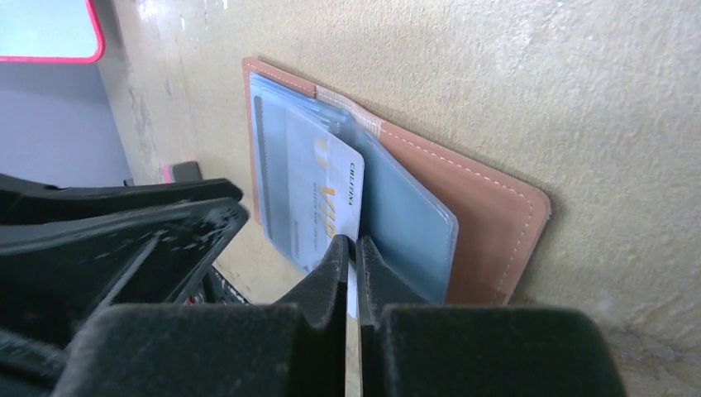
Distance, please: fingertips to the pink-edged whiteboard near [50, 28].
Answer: 42.5 centimeters, roughly.
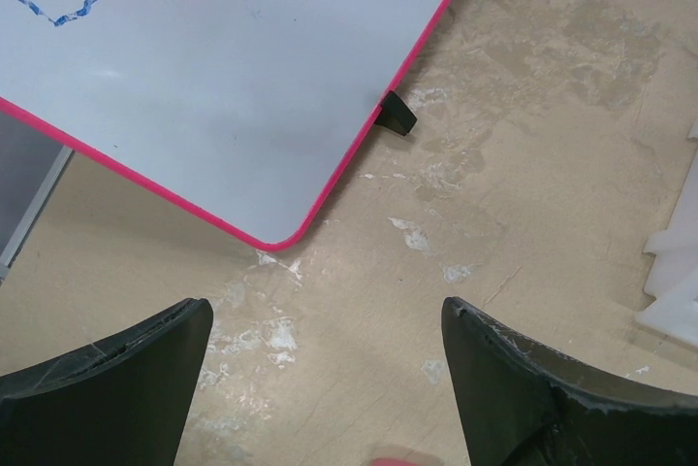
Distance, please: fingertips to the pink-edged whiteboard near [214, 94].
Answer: 15.8 centimeters, roughly.
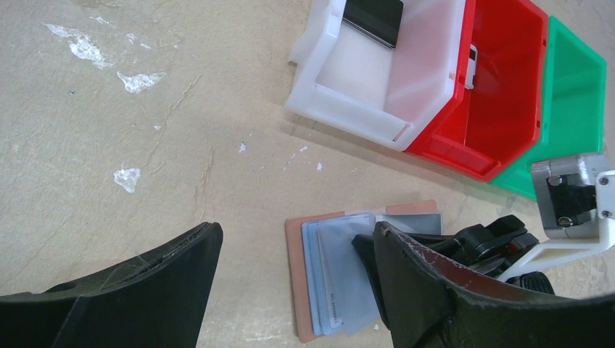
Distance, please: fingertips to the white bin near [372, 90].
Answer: 20.9 centimeters, roughly.
